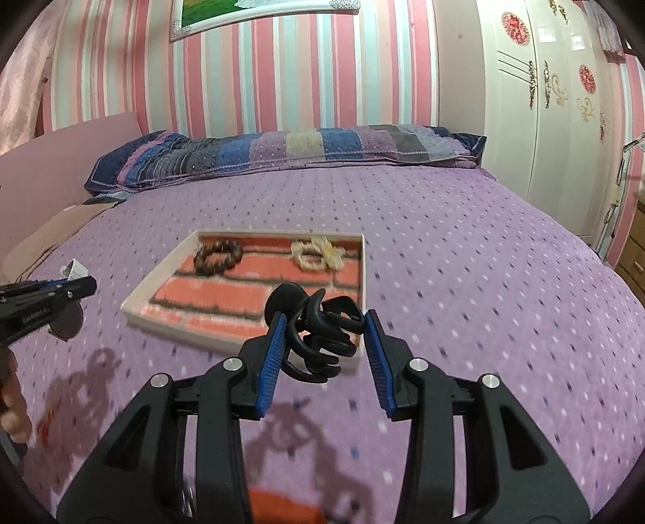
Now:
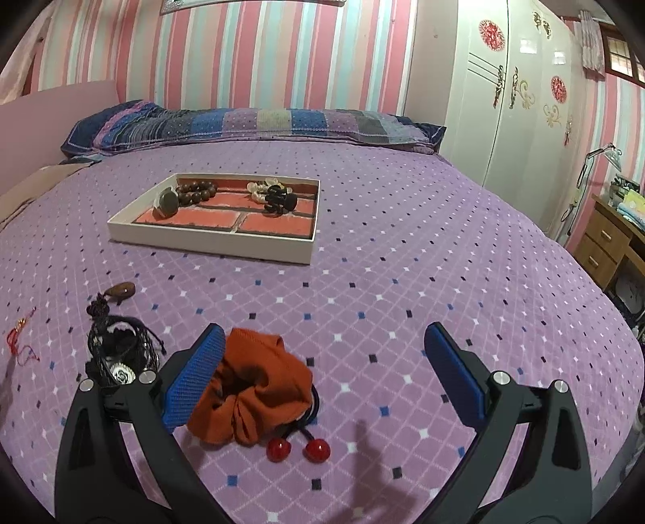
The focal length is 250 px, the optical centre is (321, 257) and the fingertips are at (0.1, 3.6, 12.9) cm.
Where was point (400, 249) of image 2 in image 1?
[461, 331]
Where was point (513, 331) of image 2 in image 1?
[572, 424]
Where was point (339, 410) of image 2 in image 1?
out of view
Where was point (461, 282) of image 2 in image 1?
[528, 372]
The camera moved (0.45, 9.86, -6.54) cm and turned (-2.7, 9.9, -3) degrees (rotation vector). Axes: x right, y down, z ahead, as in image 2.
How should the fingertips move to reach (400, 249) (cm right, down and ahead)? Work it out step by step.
In image 1: (461, 331)
Lens distortion: too large to triangulate
Depth by eye ≈ 36.0 cm
Right of the camera ≈ 11.7 cm
Down from the camera ≈ -1.1 cm
From the fingertips = (right, down, depth) - fingertips = (11.7, -1.1, 36.0) - (0.1, 3.6, 12.9) = (11.6, -4.7, 23.1) cm
Is that point where the fingertips would close? no
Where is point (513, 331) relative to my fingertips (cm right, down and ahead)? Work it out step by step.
In image 1: (572, 424)
Lens distortion: too large to triangulate
Depth by eye ≈ 22.4 cm
Right of the camera ≈ 23.0 cm
Down from the camera ≈ 8.9 cm
From the fingertips = (right, down, depth) - fingertips = (23.0, 8.9, 22.4) - (0.1, 3.6, 12.9) = (22.9, 5.3, 9.5) cm
Is that point where the fingertips would close? no
